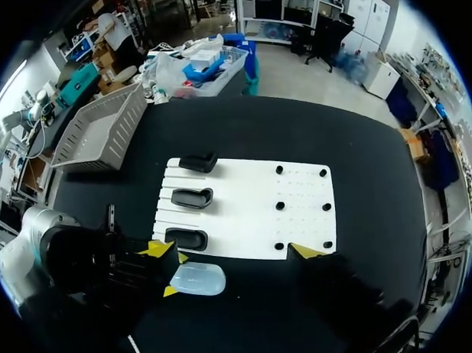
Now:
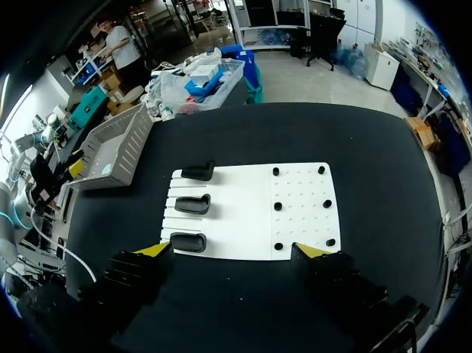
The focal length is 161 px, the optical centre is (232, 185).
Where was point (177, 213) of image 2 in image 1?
[173, 206]
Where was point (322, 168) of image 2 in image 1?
[324, 171]
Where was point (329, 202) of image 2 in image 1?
[328, 205]
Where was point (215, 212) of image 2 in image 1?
[215, 208]
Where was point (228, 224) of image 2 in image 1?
[229, 221]
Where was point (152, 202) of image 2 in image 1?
[144, 191]
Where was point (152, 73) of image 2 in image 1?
[149, 53]
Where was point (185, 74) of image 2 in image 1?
[183, 57]
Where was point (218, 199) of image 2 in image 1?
[218, 194]
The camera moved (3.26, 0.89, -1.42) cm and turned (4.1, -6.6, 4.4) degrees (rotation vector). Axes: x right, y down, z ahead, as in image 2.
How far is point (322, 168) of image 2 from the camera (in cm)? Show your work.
Match in image 1: (324, 171)
Lens distortion: too large to triangulate
Depth by eye ≈ 24.2 cm
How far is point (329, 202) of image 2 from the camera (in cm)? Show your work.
Match in image 1: (328, 205)
Lens distortion: too large to triangulate
Depth by eye ≈ 21.7 cm
